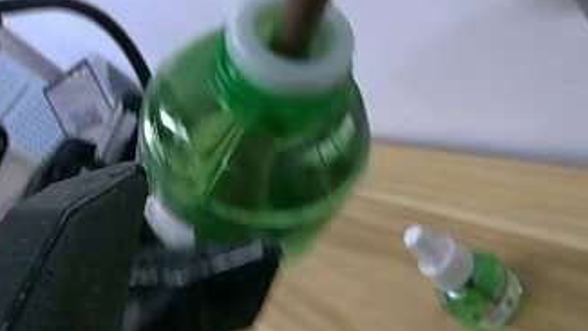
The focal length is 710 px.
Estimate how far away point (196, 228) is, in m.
0.13
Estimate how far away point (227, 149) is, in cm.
12.3
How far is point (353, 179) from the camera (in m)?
0.14
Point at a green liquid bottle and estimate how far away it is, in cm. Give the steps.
Position in the image: (256, 140)
Edges: (142, 122), (366, 122)
Apparent size = 366 - 142 = 224 px
Real size ≈ 4.2 cm
Depth = focal length × real size / apparent size = 710 × 4.2 / 224 = 13.3 cm
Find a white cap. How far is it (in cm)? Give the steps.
Position in the image: (445, 261)
Edges: (409, 229), (467, 280)
Apparent size = √((467 - 409)² + (280 - 229)²) = 77 px
Real size ≈ 4.5 cm
Depth = focal length × real size / apparent size = 710 × 4.5 / 77 = 41.5 cm
